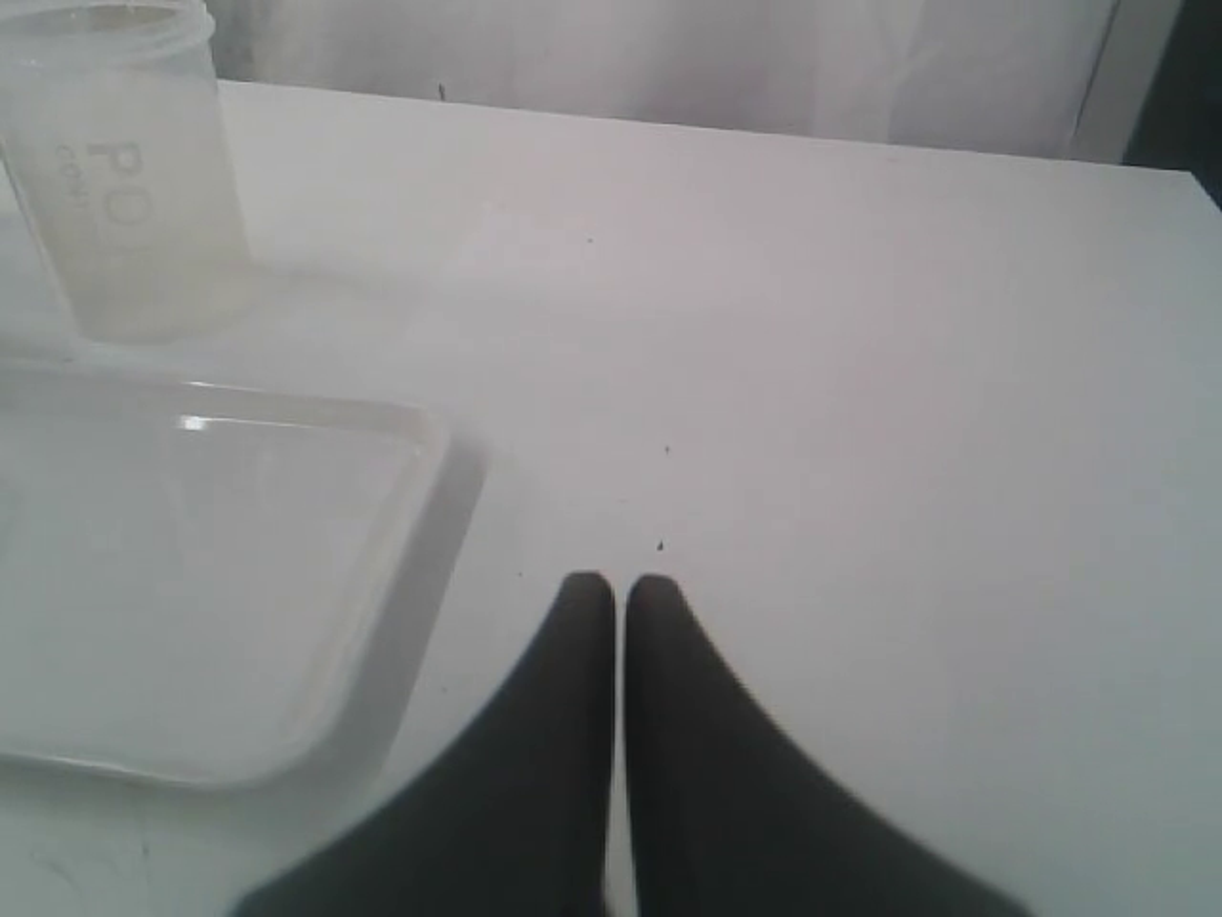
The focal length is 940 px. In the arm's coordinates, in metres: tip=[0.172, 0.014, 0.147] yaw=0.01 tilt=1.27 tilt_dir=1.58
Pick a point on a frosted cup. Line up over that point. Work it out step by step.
Frosted cup: pixel (134, 172)
Going straight down, the gripper lands: below the image
Error right in the image ≈ -0.205 m
Error up in the image ≈ 0.315 m
Image right, in the arm's axes = (cos(yaw), sin(yaw)) = (cos(0.01), sin(0.01)) = (1.000, 0.010)
Image up, in the arm's axes = (-sin(yaw), cos(yaw)) = (-0.010, 1.000)
Move = error right × image right + error up × image up = -0.205 × (1.000, 0.010) + 0.315 × (-0.010, 1.000) = (-0.208, 0.313) m
New position = tip + move = (0.172, 0.014) + (-0.208, 0.313) = (-0.036, 0.327) m
Length of the move = √((-0.208)² + 0.313²) = 0.376 m
Lined up to begin with (within 0.02 m)? 0.376 ≥ 0.02, so no
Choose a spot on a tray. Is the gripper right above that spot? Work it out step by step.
Tray: pixel (411, 461)
Going straight down, the gripper lands: below the image
Error right in the image ≈ -0.080 m
Error up in the image ≈ 0.222 m
Image right, in the arm's axes = (cos(yaw), sin(yaw)) = (cos(0.01), sin(0.01)) = (1.000, 0.010)
Image up, in the arm's axes = (-sin(yaw), cos(yaw)) = (-0.010, 1.000)
Move = error right × image right + error up × image up = -0.080 × (1.000, 0.010) + 0.222 × (-0.010, 1.000) = (-0.082, 0.221) m
New position = tip + move = (0.172, 0.014) + (-0.082, 0.221) = (0.090, 0.235) m
Length of the move = √((-0.082)² + 0.221²) = 0.236 m
Lined up (within 0.02 m)? 0.236 ≥ 0.02, so no
